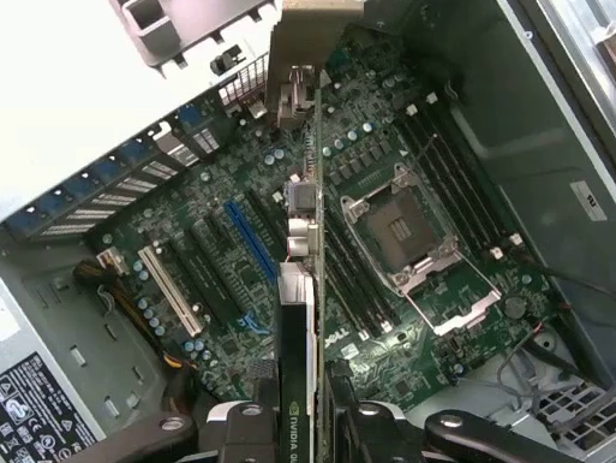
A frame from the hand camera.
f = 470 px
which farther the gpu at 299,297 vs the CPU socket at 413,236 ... The CPU socket.
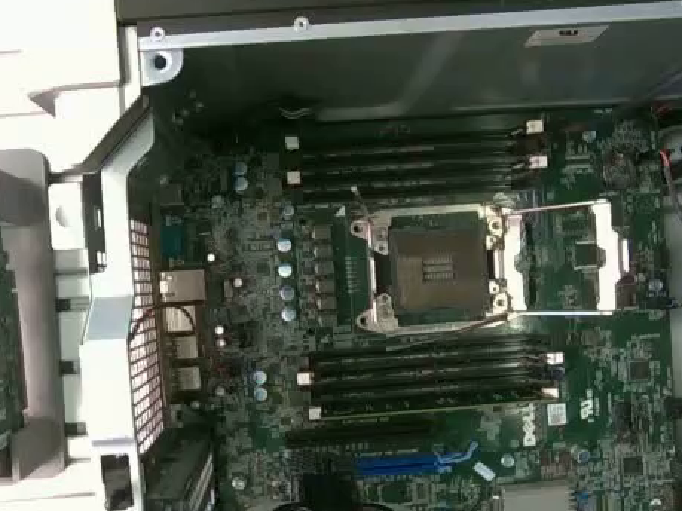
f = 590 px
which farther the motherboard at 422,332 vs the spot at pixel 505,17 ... The motherboard at 422,332.
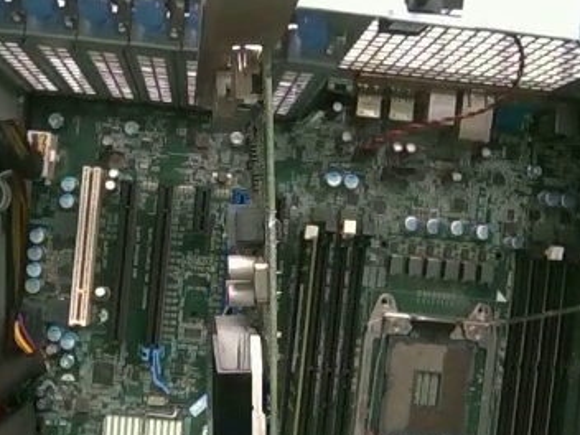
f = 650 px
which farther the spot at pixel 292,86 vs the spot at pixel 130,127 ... The spot at pixel 130,127.
